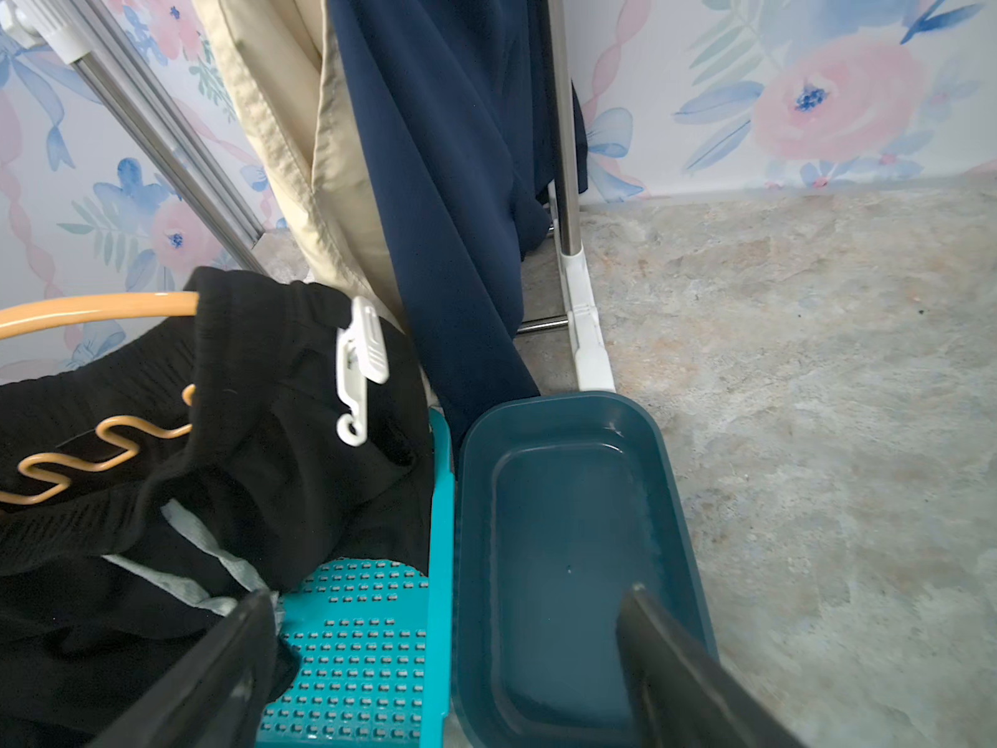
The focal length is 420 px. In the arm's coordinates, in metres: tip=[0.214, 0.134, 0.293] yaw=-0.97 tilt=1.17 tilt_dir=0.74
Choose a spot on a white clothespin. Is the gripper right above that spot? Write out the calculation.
White clothespin: pixel (358, 363)
Going straight down, the gripper lands at: (571, 701)
Error right in the picture: about -0.061 m
Error up in the picture: about 0.111 m
Picture right, in the arm's axes = (cos(yaw), sin(yaw)) = (cos(-0.97), sin(-0.97)) = (0.565, -0.825)
Picture up, in the arm's axes = (-sin(yaw), cos(yaw)) = (0.825, 0.565)
Move = error right * picture right + error up * picture up = -0.061 * (0.565, -0.825) + 0.111 * (0.825, 0.565) = (0.057, 0.113) m
Target = tip + move = (0.214, 0.134) + (0.057, 0.113) = (0.271, 0.247) m
Distance to move = sqrt(0.057^2 + 0.113^2) = 0.127 m
Lined up (within 0.02 m)? 0.127 >= 0.02, so no
